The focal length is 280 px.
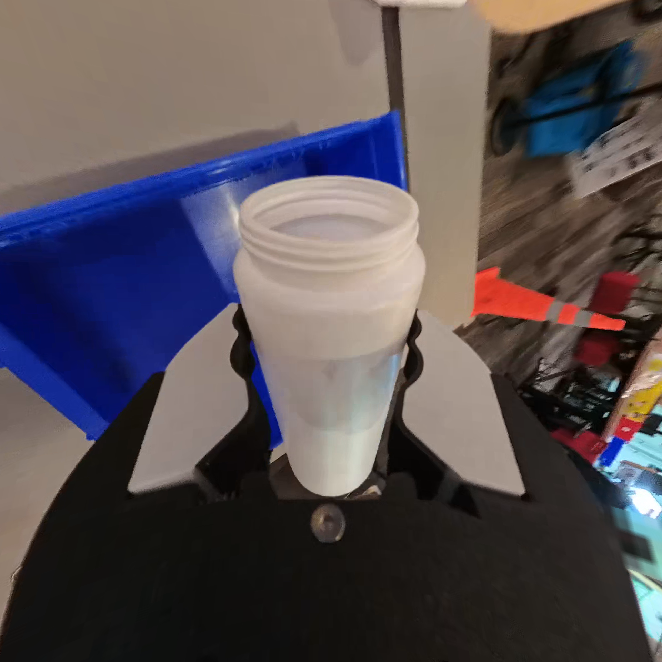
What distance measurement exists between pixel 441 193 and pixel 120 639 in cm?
46.9

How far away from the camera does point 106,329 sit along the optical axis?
0.23 m

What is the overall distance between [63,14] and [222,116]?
0.10 m

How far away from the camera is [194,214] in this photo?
0.24 meters

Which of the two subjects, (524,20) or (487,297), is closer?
(524,20)

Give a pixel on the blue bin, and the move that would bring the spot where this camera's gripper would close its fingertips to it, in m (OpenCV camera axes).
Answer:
(107, 279), offset (-0.178, -0.030, 0.079)

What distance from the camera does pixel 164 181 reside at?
0.456 feet

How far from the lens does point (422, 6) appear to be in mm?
285

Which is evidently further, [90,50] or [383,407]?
[90,50]

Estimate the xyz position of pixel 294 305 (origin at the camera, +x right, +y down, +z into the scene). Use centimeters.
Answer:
(-1.1, -0.8, 8.4)

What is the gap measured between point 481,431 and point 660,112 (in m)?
2.33

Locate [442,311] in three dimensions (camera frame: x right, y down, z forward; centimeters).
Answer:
(20.2, -3.6, 50.2)

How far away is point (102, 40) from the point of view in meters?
0.18

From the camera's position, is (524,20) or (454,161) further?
(454,161)

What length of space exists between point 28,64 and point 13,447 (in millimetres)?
271

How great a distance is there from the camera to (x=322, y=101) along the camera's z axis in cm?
26.6

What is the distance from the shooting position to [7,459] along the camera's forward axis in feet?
0.74

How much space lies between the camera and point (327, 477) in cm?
15.2
